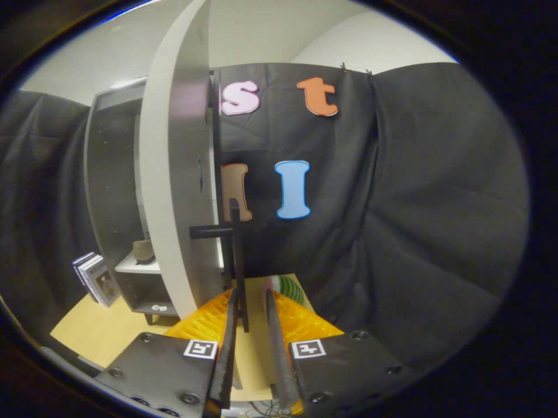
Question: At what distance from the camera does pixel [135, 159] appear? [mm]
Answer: It's roughly 583 millimeters from the lens.

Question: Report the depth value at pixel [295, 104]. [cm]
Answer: Approximately 77.6 centimeters.

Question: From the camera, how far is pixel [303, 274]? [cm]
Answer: Maybe 102.5 centimeters.

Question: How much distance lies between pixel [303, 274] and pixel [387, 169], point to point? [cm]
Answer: approx 78.7 centimeters

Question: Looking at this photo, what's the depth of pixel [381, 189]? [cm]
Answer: 85.8 centimeters or so.

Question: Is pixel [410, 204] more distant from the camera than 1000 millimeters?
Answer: No.

